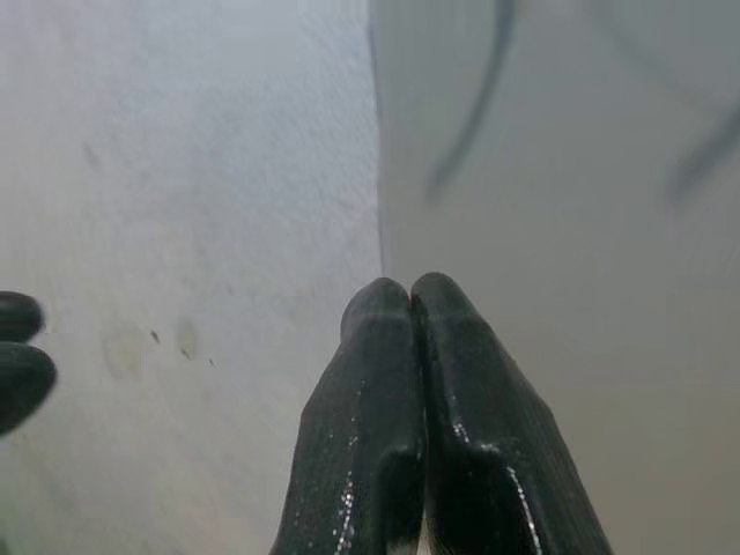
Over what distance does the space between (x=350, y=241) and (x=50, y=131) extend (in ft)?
0.764

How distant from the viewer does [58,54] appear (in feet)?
0.818

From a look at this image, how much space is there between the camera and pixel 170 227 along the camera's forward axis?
0.734ft

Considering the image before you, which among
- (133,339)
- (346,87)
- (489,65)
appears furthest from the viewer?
(133,339)

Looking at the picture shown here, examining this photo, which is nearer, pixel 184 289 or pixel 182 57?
pixel 182 57

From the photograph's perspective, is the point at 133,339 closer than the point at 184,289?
No

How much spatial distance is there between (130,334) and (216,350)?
0.088 meters

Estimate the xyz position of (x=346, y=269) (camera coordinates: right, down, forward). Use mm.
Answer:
(-8, -1, 161)

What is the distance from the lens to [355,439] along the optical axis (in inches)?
2.23

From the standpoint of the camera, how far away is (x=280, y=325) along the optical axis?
0.191 metres

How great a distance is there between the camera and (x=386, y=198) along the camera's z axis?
5.55 inches

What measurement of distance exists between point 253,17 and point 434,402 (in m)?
0.147

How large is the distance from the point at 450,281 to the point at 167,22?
0.547ft

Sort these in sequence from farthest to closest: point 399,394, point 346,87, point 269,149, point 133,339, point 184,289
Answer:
point 133,339 → point 184,289 → point 269,149 → point 346,87 → point 399,394

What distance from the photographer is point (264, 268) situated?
0.189 metres

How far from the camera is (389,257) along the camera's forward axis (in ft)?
0.480

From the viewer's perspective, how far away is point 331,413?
0.200 feet

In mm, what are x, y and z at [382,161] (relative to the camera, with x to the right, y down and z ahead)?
(3, -33, 139)

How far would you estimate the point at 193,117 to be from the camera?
18.9 centimetres

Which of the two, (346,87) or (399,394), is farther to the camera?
(346,87)

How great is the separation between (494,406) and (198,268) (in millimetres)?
186

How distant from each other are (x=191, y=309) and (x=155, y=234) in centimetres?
4.2

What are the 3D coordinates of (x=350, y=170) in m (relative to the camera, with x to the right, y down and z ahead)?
(-0.006, -0.032, 0.148)
